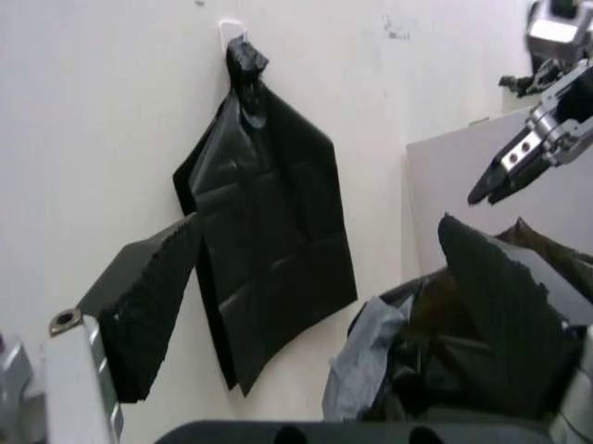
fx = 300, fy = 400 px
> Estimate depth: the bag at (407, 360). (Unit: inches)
11.4 in
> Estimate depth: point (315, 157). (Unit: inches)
22.6 in
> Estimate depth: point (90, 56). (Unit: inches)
15.4 in
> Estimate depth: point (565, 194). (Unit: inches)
23.8 in
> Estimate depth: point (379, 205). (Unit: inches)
30.2 in
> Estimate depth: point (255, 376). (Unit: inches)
19.0 in
